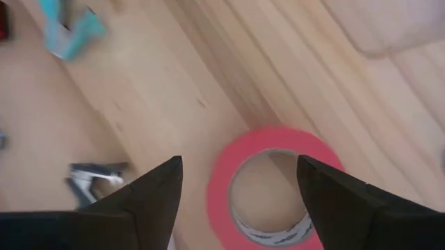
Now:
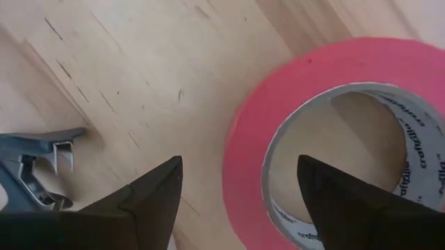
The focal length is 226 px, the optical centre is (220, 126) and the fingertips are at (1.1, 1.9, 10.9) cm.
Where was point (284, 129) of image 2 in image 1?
[242, 167]
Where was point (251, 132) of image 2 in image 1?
[224, 168]
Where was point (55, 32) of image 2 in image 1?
[117, 107]
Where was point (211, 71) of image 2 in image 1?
[203, 135]
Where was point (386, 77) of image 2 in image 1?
[294, 147]
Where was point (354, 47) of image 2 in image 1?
[281, 130]
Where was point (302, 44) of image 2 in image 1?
[254, 124]
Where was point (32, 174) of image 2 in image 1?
[93, 189]
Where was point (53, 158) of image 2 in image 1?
[114, 179]
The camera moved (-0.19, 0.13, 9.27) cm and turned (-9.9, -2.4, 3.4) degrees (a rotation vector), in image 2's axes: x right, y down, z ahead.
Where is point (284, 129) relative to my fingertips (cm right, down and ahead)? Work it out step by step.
Match in image 1: (242, 167)
Lens distortion: small
With the camera's turn undone = (242, 167) rotated by (9.9, 2.4, -3.4) degrees = (252, 126)
Shift in x = 252 − 284 = -32 px
Pixels from centre = 252 − 220 = 32 px
Depth = (focal length × move right − pixels from centre × move ahead) ÷ shift = (226 × (-0.19) − 32 × 9.27) ÷ (-32) = (-42.94 − 296.64) ÷ (-32) = -339.58 ÷ (-32) = 10.6 cm
Right of the camera = (x − centre x) × depth ÷ focal length = (284 − 220) × 10.6 ÷ 226 = 3.0 cm
Down from the camera = (y − centre y) × depth ÷ focal length = (129 − 126) × 10.6 ÷ 226 = 0.1 cm
From the fingertips = (right, down, depth) − fingertips = (3.0, 0.1, 10.6) − (1.1, 1.9, 10.9) = (1.9, -1.8, -0.3) cm
Between the fingers? maybe
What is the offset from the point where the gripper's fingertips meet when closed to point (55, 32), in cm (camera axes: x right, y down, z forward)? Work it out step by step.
Match in image 1: (117, 107)
Lens distortion: small
With the camera's turn undone = (117, 107) rotated by (9.9, 2.4, -3.4) degrees = (123, 73)
Shift in x = 123 − 55 = 68 px
Pixels from centre = 123 − 220 = -97 px
Depth = (focal length × move right − pixels from centre × move ahead) ÷ shift = (226 × (-0.19) − (-97) × 9.27) ÷ 68 = (-42.94 − (-899.19)) ÷ 68 = 856.25 ÷ 68 = 12.6 cm
Right of the camera = (x − centre x) × depth ÷ focal length = (55 − 220) × 12.6 ÷ 226 = -9.2 cm
Down from the camera = (y − centre y) × depth ÷ focal length = (32 − 126) × 12.6 ÷ 226 = -5.2 cm
From the fingertips = (right, down, depth) − fingertips = (-9.2, -5.2, 12.6) − (1.1, 1.9, 10.9) = (-10.3, -7.1, 1.7) cm
Between the fingers? no
